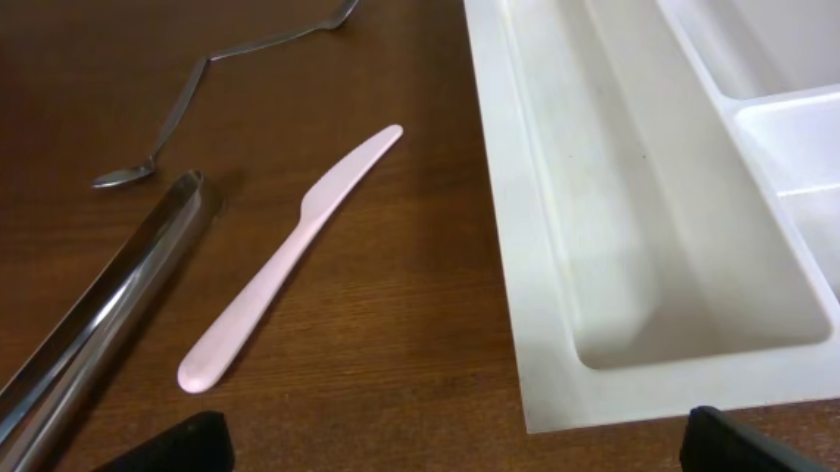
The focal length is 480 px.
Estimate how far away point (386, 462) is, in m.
0.186
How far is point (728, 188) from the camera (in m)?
0.186
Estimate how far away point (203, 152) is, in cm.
30.0
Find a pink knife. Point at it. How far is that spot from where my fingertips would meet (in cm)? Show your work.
Where the fingertips would meet: pixel (456, 435), depth ≈ 9.5 cm
Pink knife: pixel (215, 350), depth ≈ 21.8 cm
Ahead = object depth - fingertip depth = 21.8 - 9.5 = 12.3 cm
Right of the fingertips ≈ -11.2 cm
Down from the fingertips ≈ 0.5 cm
Distance = √(ahead² + right² + down²) = √(12.3² + (-11.2)² + 0.5²) = 16.6 cm
